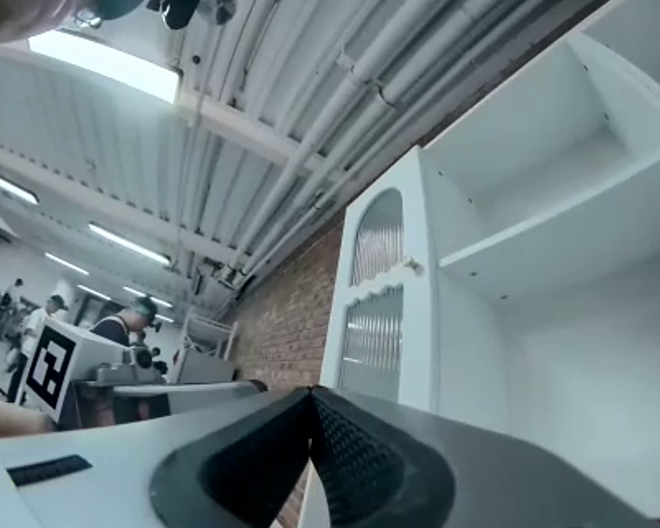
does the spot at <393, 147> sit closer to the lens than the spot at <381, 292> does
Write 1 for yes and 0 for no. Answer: 0
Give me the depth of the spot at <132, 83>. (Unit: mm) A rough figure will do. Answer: 935 millimeters, roughly.
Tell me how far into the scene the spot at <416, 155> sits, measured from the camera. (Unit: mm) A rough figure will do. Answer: Somewhere near 530 millimeters.
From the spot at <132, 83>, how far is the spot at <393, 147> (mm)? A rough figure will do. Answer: Around 1481 millimeters, point to point.
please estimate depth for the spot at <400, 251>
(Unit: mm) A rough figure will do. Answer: I'd say 485 millimeters.
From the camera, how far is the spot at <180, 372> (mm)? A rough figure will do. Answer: I'd say 1945 millimeters.
